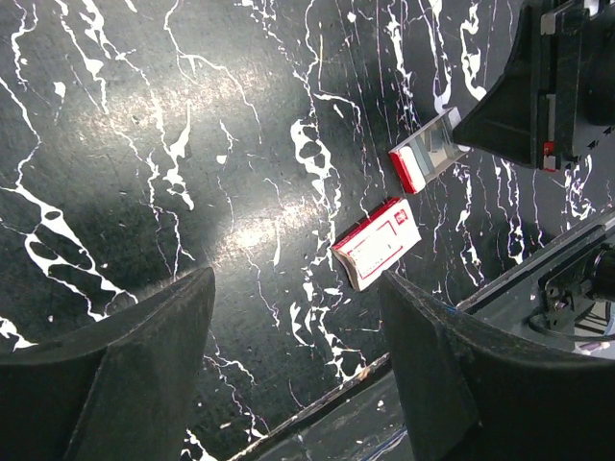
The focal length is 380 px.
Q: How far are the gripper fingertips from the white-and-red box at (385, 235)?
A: 150 mm
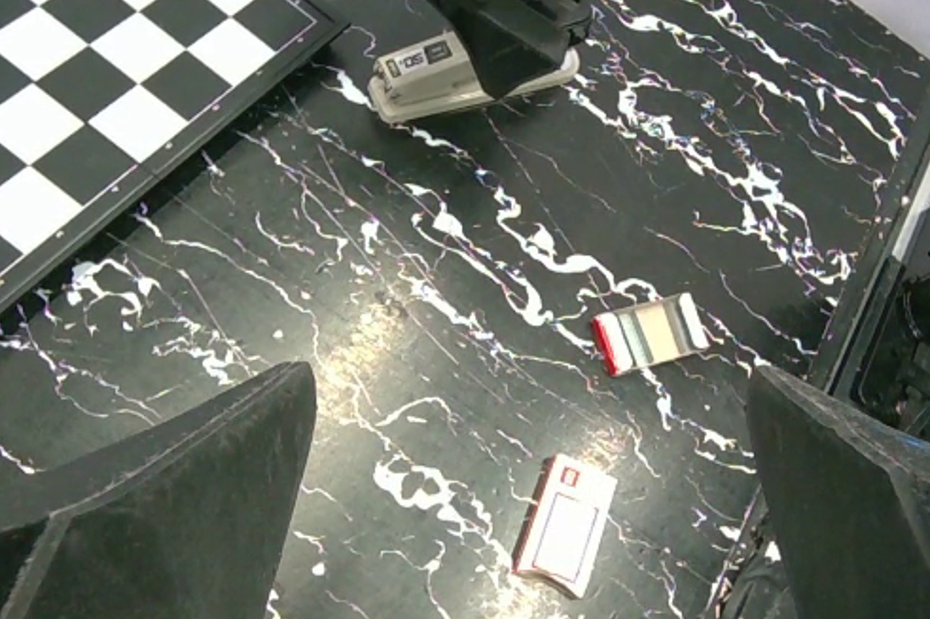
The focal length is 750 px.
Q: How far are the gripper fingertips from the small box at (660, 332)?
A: 335 mm
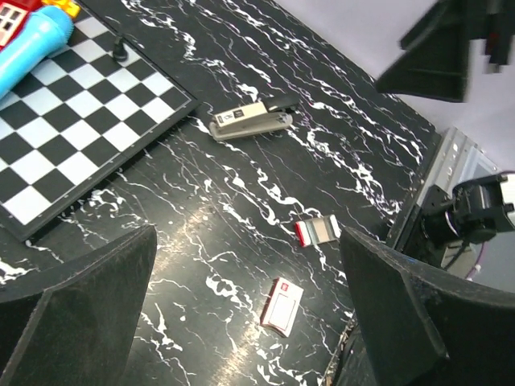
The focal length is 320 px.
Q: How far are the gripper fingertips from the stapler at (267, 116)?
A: 390 mm
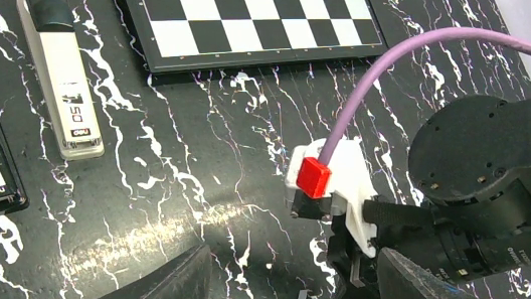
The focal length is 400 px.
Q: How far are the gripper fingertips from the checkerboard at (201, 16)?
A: 326 mm
